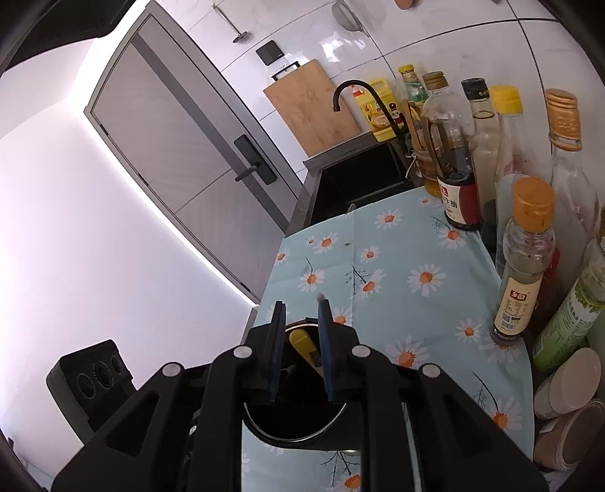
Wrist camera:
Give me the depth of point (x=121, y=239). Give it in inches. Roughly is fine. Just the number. 44
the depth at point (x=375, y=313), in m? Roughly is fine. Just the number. 0.33
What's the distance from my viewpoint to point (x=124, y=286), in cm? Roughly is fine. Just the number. 107
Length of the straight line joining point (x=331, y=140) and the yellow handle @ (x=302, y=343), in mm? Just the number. 889
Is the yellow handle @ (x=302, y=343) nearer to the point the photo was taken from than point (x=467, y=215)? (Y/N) Y
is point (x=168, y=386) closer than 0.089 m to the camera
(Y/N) Y
